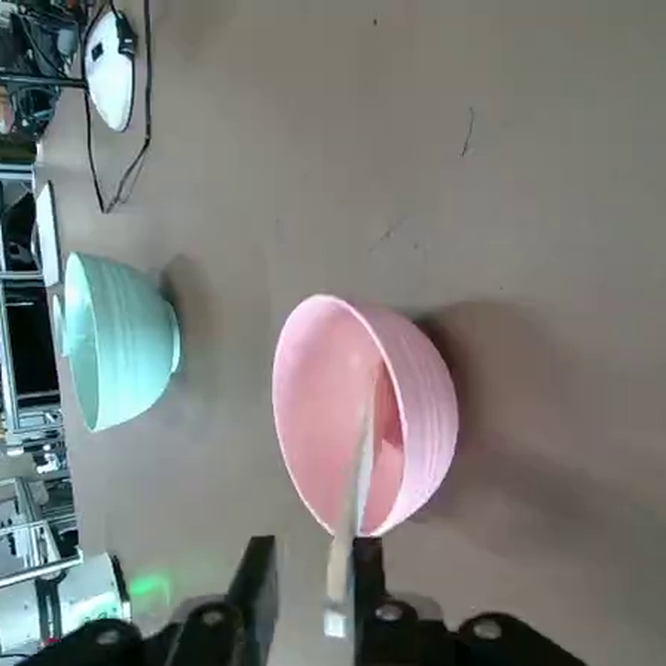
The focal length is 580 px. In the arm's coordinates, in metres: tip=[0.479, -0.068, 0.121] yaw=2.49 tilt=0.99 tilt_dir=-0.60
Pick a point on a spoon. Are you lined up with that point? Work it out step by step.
Spoon: pixel (356, 476)
Going straight down, the gripper lands at: (598, 468)
Gap right in the picture ≈ -0.063 m
Gap up in the picture ≈ -0.008 m
Picture right, in the arm's axes = (cos(yaw), sin(yaw)) = (cos(2.49), sin(2.49)) = (-0.795, 0.606)
Picture up, in the arm's axes = (-sin(yaw), cos(yaw)) = (-0.606, -0.795)
Move = gap right × picture right + gap up × picture up = -0.063 × (-0.795, 0.606) + (-0.008) × (-0.606, -0.795) = (0.055, -0.032) m
New position = tip + move = (0.479, -0.068) + (0.055, -0.032) = (0.534, -0.100) m
Distance to move = √(0.055² + (-0.032)²) = 0.064 m
Lined up (within 0.02 m)? 0.064 ≥ 0.02, so no
